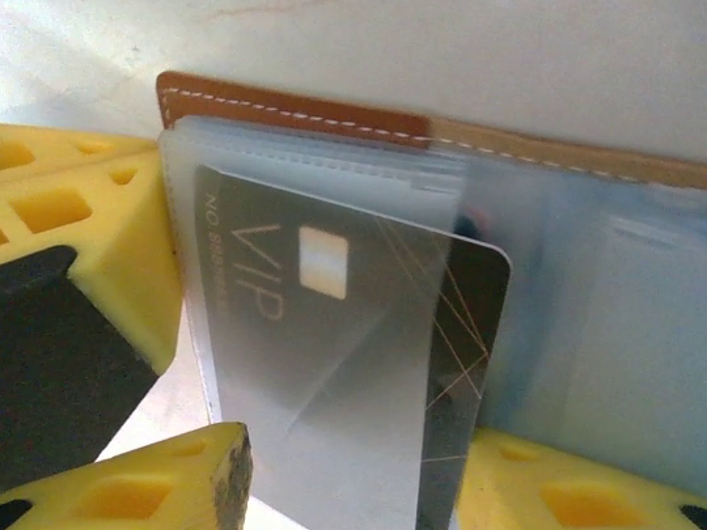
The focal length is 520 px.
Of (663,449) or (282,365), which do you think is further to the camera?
(282,365)

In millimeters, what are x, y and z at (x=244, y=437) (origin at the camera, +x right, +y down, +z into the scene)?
(-19, 30, 89)

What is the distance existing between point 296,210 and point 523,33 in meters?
0.040

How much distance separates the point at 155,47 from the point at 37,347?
60 mm

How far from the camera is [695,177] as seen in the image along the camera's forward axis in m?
0.060

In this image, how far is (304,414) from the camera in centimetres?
10.1

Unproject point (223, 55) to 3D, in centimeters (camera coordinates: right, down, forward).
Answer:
(-2.3, -3.7, 9.0)

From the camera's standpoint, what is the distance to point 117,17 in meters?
0.100

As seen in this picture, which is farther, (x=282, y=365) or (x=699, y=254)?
(x=282, y=365)

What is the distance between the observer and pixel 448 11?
0.066m

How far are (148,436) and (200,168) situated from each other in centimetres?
15.3

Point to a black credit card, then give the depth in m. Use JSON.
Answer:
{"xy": [334, 342], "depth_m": 0.088}

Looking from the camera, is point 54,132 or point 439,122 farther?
point 54,132

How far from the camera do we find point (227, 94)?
93mm

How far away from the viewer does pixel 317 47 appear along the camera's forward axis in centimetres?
7.9

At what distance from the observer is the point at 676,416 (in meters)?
0.072

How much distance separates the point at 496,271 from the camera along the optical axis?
0.068m

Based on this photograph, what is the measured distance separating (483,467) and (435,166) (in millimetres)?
44

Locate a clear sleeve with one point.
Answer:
(321, 172)
